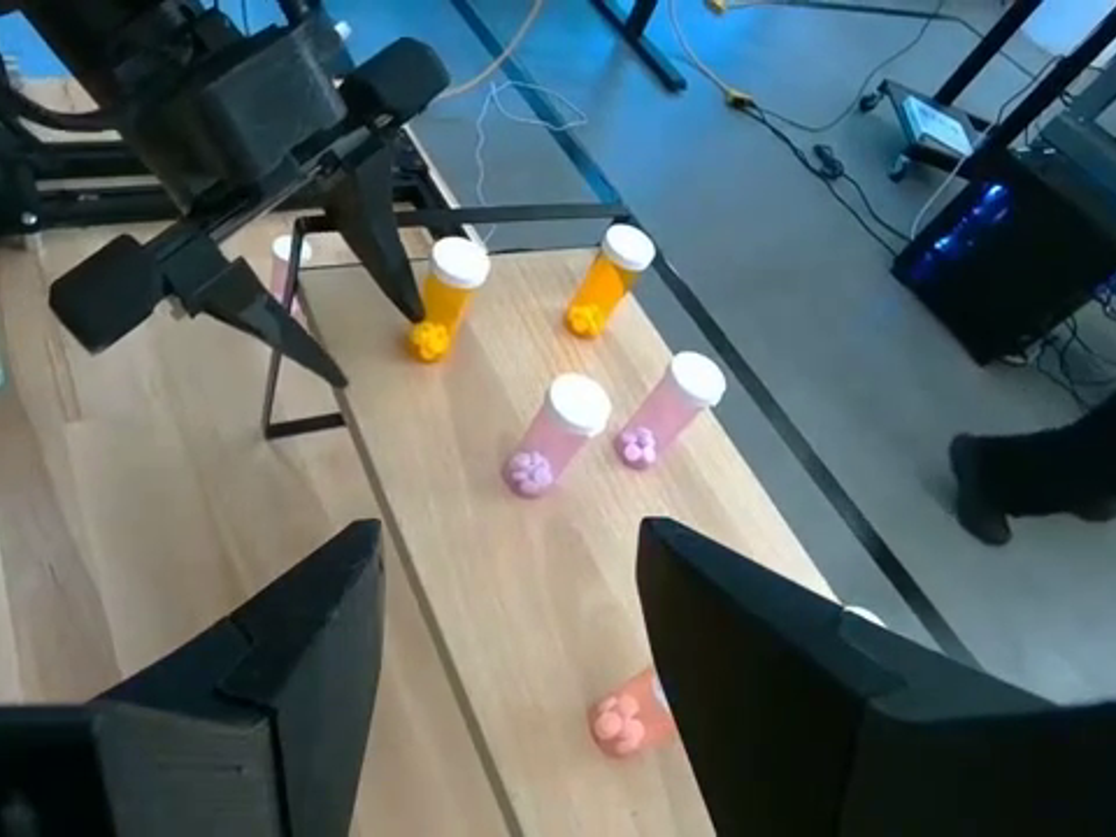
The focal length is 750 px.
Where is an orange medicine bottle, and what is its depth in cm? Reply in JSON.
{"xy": [626, 254], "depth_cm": 37.2}
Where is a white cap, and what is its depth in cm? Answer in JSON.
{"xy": [580, 405], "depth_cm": 29.9}
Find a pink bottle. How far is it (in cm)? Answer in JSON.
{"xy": [687, 394], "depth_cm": 32.8}
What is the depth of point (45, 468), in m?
0.44
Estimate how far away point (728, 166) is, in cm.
266.6
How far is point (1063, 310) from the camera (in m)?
2.18
